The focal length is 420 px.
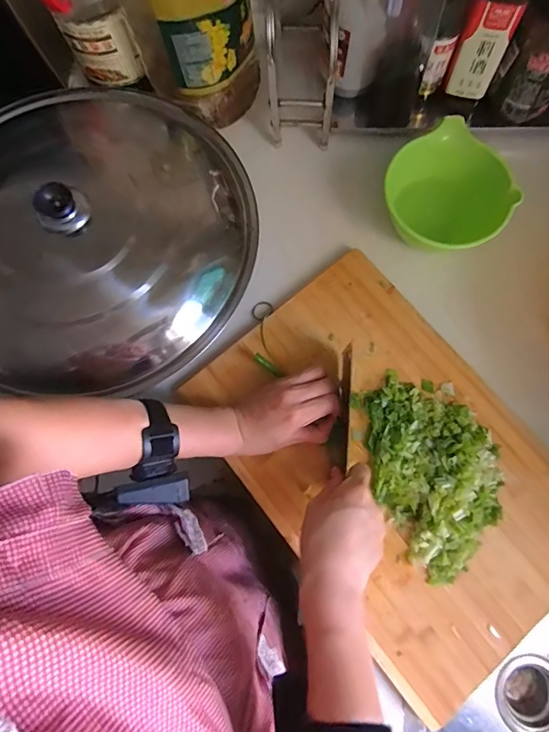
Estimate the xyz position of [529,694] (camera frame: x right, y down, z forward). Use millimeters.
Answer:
(410, 523, 689)

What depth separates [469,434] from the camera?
0.486 m

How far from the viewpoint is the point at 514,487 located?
49.3 cm

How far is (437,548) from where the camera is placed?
18.52 inches

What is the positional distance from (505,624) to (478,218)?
0.471 metres

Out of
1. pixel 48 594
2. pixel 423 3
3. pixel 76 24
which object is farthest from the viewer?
pixel 76 24

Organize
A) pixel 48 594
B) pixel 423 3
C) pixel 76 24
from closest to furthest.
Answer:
pixel 48 594 < pixel 423 3 < pixel 76 24

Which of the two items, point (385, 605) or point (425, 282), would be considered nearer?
point (385, 605)

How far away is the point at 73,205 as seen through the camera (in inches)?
17.72

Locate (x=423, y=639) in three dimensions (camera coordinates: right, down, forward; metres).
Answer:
(0.164, 0.298, 0.475)

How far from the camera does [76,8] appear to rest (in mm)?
520

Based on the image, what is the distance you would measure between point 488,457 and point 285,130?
510 mm

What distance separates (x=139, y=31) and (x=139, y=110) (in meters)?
0.107

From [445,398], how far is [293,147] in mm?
423

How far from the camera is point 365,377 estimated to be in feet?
1.736

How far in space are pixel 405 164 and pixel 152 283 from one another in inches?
13.64

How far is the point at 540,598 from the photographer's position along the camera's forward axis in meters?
0.470

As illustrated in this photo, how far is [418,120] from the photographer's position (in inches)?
23.91

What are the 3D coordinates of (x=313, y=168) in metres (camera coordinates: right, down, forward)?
(0.062, -0.310, 0.643)

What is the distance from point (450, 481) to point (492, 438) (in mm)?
79

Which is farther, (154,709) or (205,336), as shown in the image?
(205,336)

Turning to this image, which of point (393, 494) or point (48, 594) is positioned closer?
point (48, 594)

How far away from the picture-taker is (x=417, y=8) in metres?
0.460
